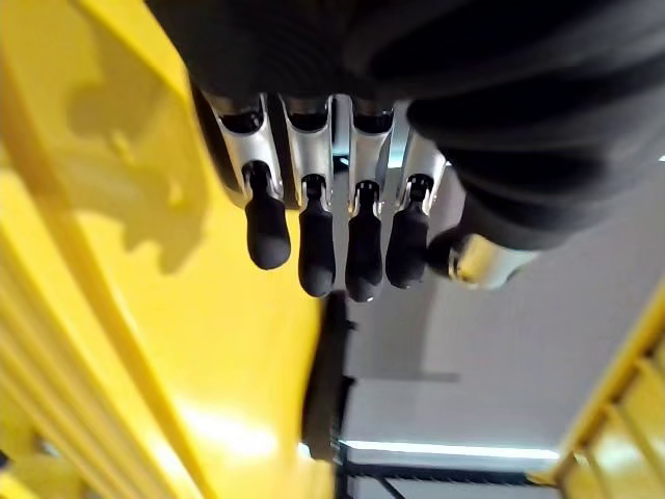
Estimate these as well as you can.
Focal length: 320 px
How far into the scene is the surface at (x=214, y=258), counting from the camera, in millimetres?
155 mm.
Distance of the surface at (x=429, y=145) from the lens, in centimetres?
10.9 cm.
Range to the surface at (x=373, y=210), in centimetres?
13.1 cm.
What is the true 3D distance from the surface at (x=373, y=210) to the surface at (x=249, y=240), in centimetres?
5.0 cm.
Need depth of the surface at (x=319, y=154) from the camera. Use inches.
4.6 in.
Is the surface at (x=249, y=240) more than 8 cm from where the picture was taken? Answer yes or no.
Yes.
